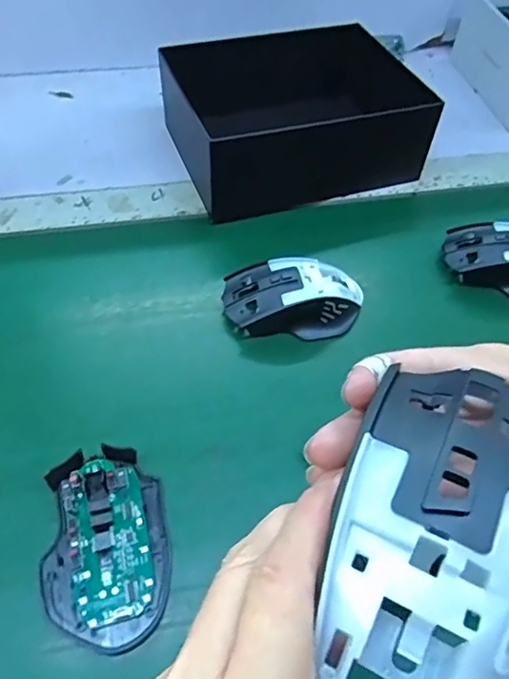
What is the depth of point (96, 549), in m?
0.32
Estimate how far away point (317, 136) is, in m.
0.51
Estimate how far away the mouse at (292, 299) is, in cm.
43.7
